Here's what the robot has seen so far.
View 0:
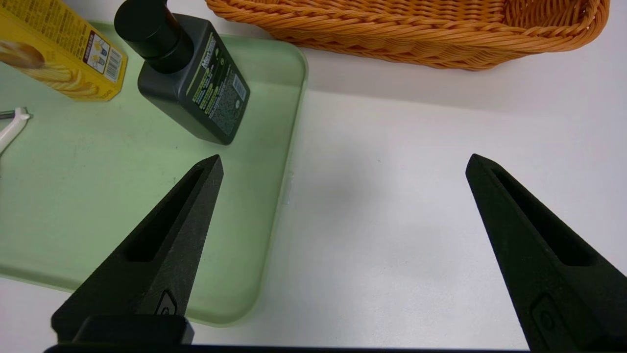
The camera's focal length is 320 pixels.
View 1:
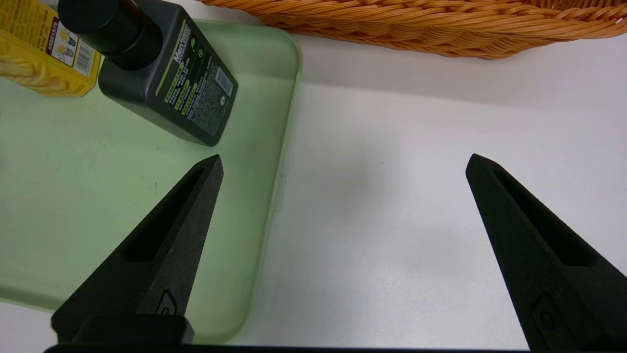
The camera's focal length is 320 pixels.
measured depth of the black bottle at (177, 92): 20 cm
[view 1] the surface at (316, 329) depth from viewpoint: 24 cm
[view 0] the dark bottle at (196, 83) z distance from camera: 22 cm
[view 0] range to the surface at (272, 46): 32 cm
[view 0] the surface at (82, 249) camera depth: 29 cm
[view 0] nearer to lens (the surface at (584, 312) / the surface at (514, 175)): The surface at (584, 312)
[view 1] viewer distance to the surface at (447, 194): 25 cm
